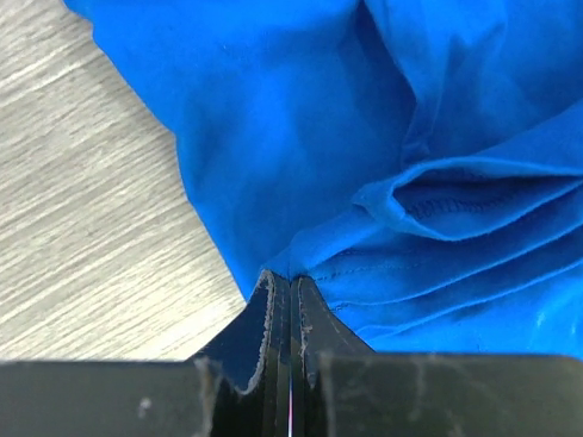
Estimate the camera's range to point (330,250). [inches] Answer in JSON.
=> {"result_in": 6.0}
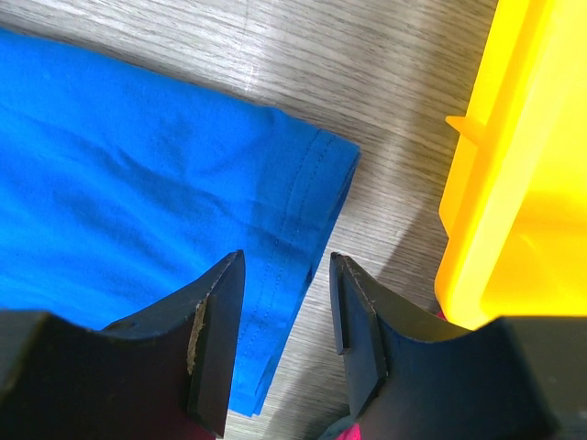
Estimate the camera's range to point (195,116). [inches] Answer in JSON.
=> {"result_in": 5.7}
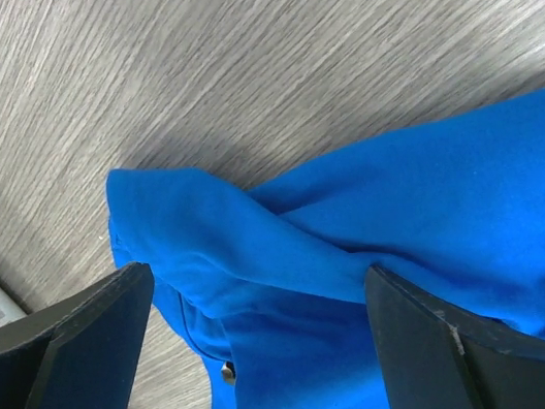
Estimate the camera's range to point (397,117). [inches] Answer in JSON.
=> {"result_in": 5.8}
